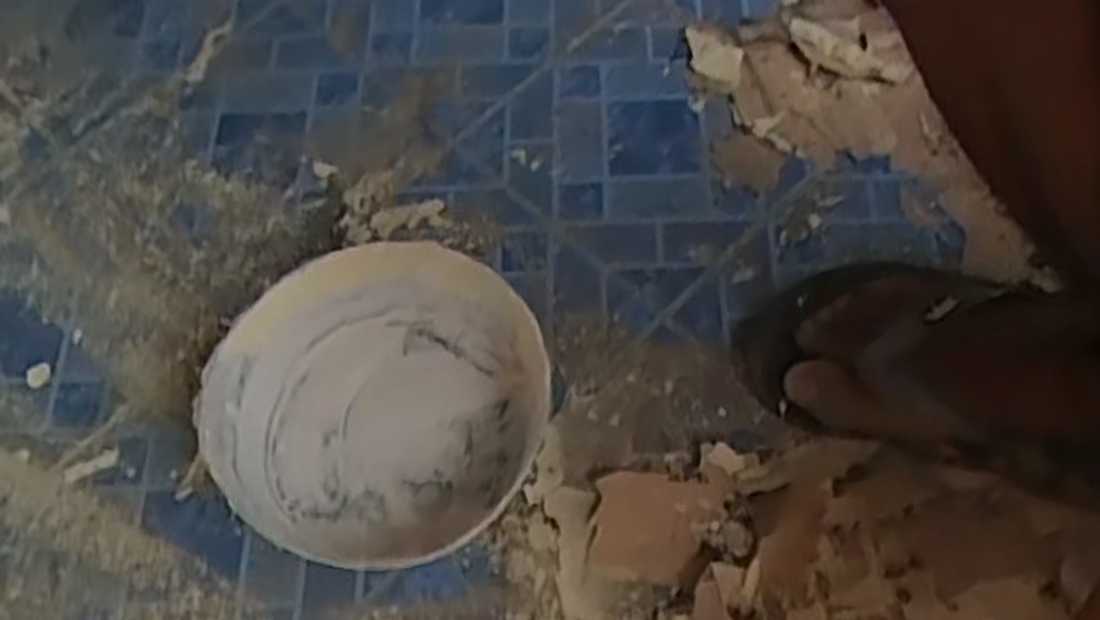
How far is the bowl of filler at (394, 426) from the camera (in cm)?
57.0
